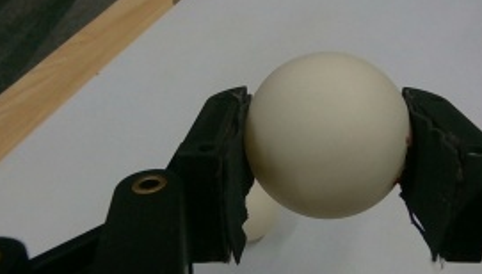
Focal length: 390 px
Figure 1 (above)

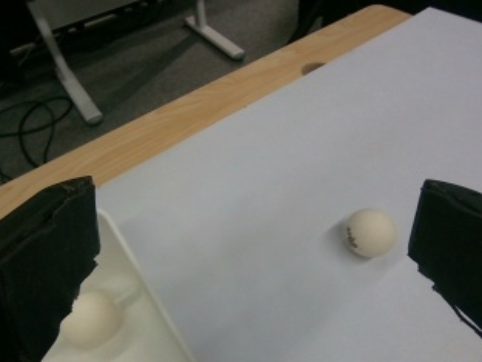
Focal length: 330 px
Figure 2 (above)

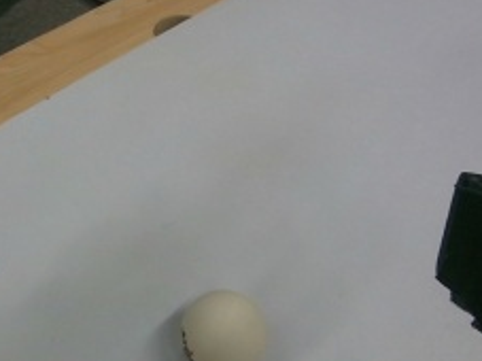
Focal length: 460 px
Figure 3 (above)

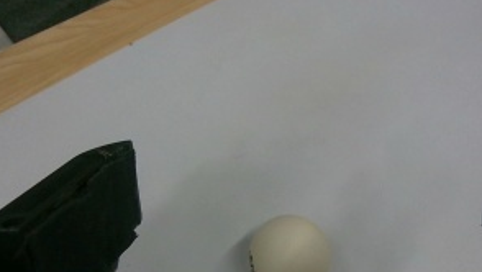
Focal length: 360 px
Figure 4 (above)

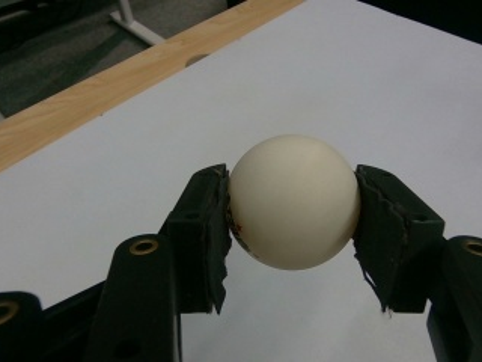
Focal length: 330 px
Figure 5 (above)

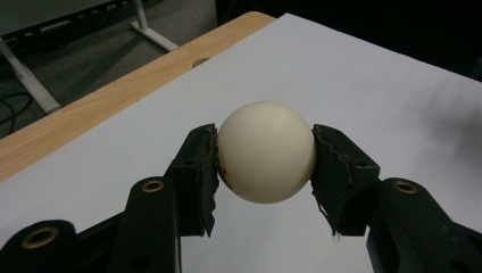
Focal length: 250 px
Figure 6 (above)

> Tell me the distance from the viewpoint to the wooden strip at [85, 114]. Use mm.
374 mm.
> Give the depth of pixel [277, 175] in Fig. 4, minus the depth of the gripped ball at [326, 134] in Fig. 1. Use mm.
138 mm.
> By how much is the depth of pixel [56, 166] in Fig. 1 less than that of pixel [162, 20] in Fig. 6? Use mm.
1462 mm.
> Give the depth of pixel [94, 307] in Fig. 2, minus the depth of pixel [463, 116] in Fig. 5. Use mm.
-85 mm.
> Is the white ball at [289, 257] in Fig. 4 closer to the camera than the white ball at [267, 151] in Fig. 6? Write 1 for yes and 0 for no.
0
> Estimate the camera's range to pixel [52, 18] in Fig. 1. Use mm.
1494 mm.
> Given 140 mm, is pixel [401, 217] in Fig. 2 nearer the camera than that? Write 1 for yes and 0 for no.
0
